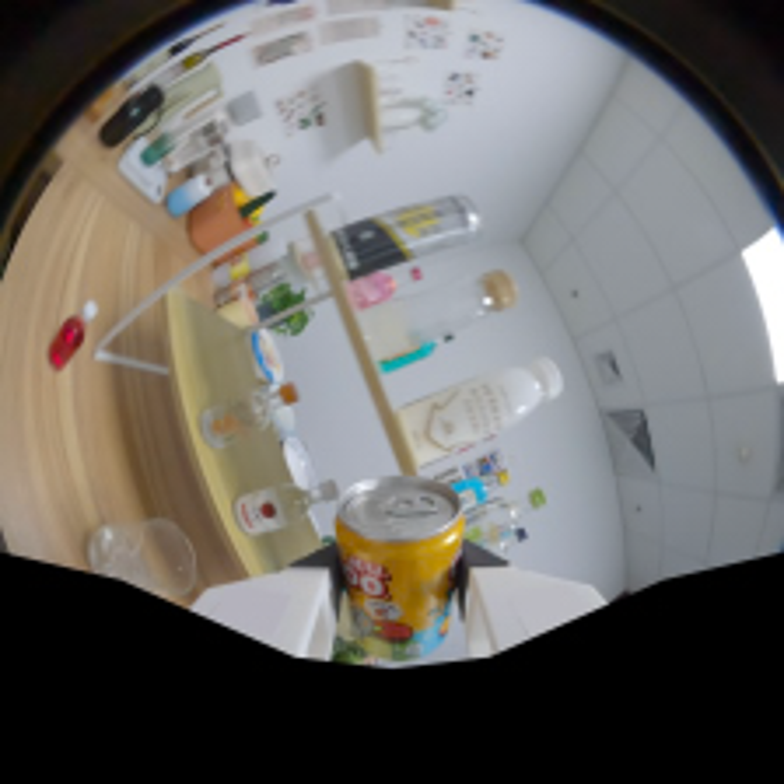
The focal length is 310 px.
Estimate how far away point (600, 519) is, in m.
1.955
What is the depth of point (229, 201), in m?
0.552
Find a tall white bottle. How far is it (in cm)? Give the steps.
Location: (439, 425)
Opposite edges: (471, 378), (494, 433)
Span in pixels = sqrt((494 - 471)^2 + (433 - 378)^2) = 60 px
Actual span ≈ 4.8 cm
Depth = focal length * actual span / span in pixels = 310 * 4.8 / 60 = 24.8 cm
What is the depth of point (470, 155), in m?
1.053
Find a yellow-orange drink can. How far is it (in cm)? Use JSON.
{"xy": [397, 540], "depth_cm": 8.5}
